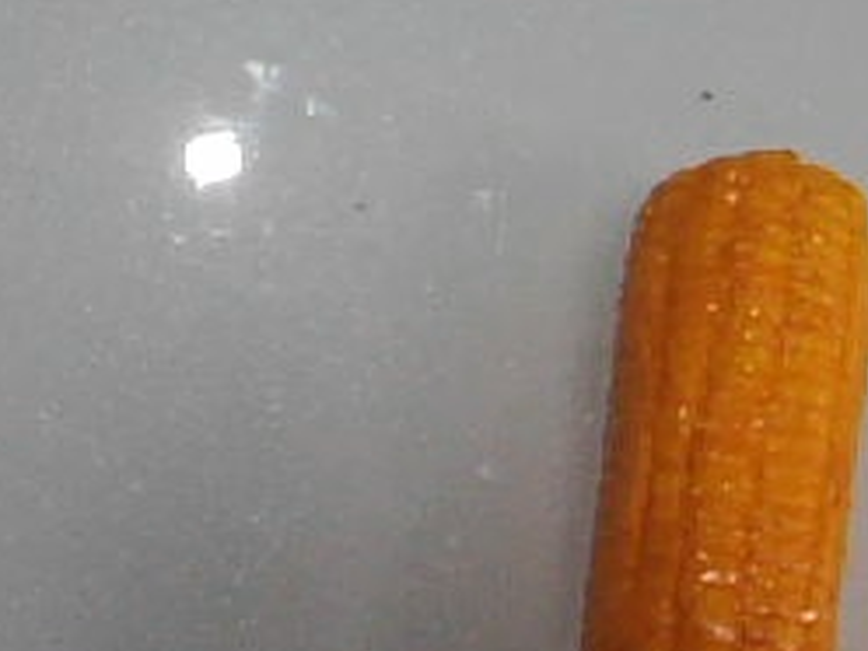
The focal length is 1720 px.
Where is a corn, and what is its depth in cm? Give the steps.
Pixel: (747, 299)
Endpoints: (594, 556), (837, 586)
Span in the image = √((837 - 594)² + (586 - 556)²) = 245 px
True span ≈ 3.8 cm
Depth = focal length × true span / span in the image = 1720 × 3.8 / 245 = 26.7 cm
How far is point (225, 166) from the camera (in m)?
0.326
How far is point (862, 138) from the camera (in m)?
0.342
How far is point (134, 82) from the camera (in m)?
0.333
